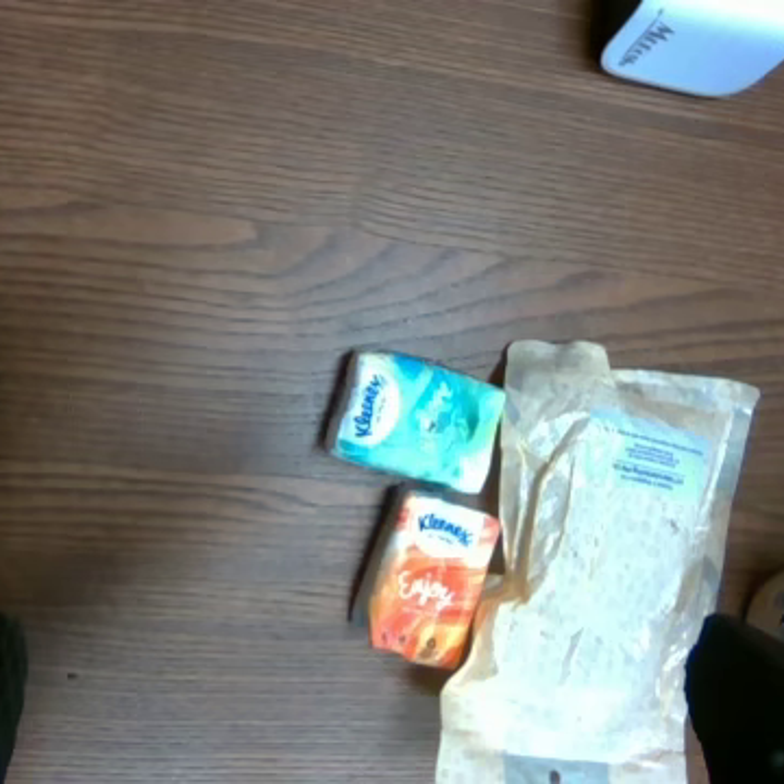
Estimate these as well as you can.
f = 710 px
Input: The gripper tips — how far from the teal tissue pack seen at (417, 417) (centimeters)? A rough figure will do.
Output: 24
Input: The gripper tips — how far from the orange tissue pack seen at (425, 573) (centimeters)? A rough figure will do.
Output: 24
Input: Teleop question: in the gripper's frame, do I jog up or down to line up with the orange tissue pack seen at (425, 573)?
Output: down
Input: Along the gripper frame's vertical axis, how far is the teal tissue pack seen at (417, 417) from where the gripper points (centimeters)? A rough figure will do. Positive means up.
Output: -8
